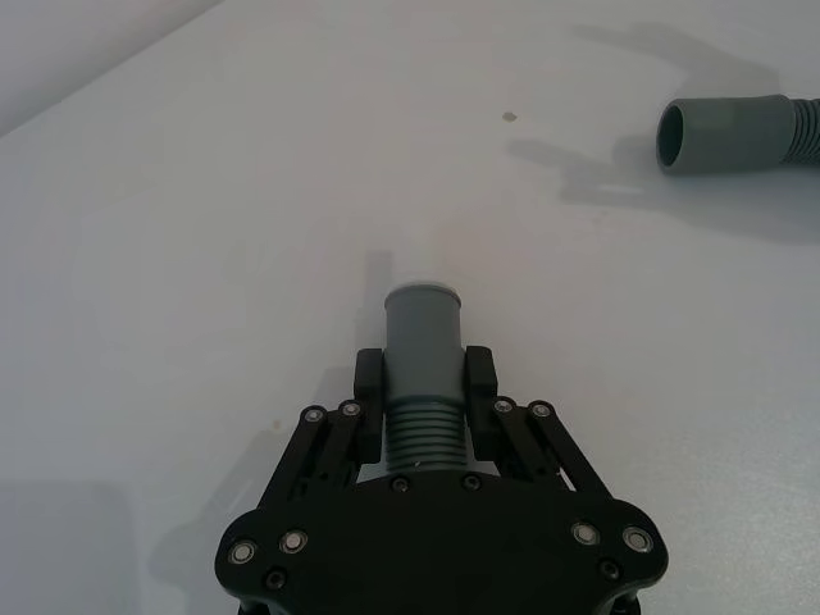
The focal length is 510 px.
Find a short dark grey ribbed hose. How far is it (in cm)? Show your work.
Location: (423, 434)
Endpoints: (385, 379), (462, 376)
Apparent size = sqrt((462 - 385)^2 + (379 - 376)^2) = 77 px
Actual size ≈ 2.3 cm
Depth = focal length * actual size / apparent size = 510 * 2.3 / 77 = 15.2 cm
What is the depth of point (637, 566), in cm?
9.1
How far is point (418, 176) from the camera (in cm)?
19.1
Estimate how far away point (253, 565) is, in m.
0.092
